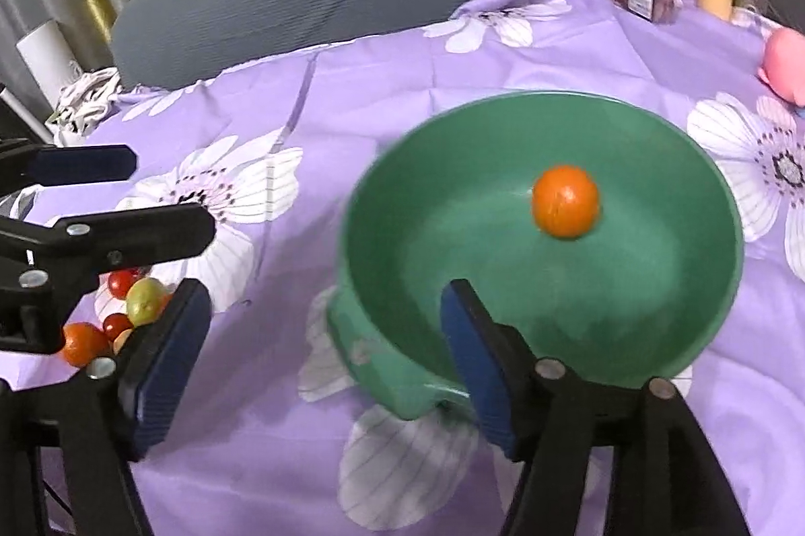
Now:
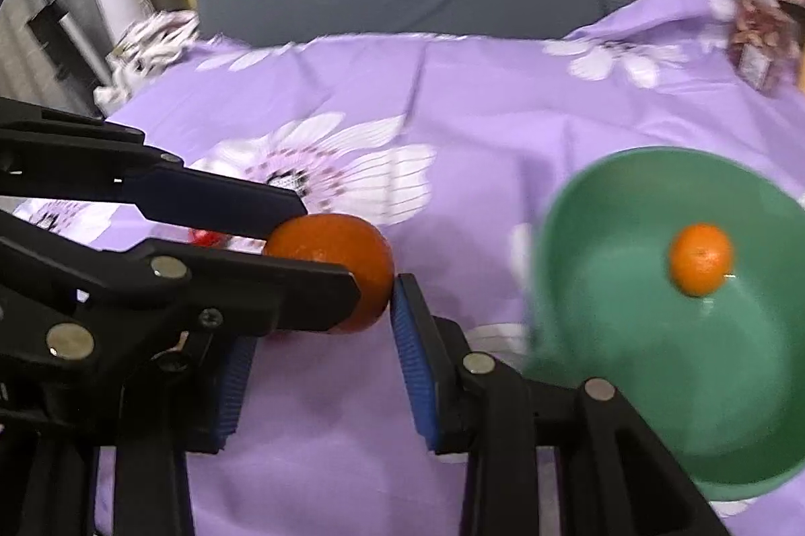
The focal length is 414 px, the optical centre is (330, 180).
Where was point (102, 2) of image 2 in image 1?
[35, 71]
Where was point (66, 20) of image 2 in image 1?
[5, 94]
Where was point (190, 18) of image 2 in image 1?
[113, 73]
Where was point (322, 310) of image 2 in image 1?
moved
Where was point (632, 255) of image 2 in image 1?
[490, 202]
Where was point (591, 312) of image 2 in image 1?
[450, 260]
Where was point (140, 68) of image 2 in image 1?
[76, 128]
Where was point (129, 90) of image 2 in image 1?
hidden
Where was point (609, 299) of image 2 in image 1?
[468, 245]
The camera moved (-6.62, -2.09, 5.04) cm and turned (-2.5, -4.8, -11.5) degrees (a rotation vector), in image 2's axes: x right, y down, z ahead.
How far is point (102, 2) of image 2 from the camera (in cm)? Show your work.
Match in image 1: (35, 71)
Lens distortion: too large to triangulate
Estimated depth ≈ 108.8 cm
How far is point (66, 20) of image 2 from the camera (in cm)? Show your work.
Match in image 1: (5, 94)
Lens distortion: too large to triangulate
Estimated depth ≈ 117.6 cm
